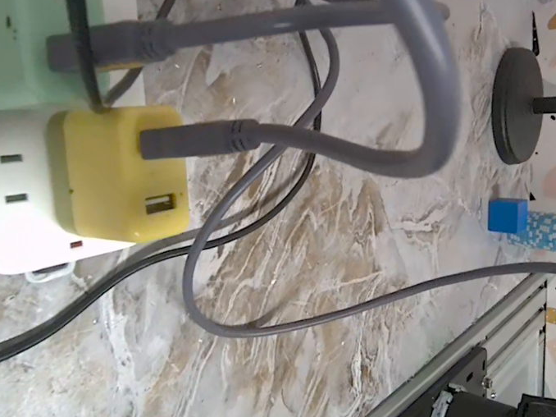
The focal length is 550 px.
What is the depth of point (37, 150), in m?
0.19
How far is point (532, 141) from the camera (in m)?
0.61
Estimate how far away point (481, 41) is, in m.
0.53
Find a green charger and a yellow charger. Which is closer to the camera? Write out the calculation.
Green charger: pixel (10, 6), depth ~ 14.5 cm
Yellow charger: pixel (119, 191), depth ~ 17.0 cm
Compare the depths: 14.5 < 17.0
Closer: green charger
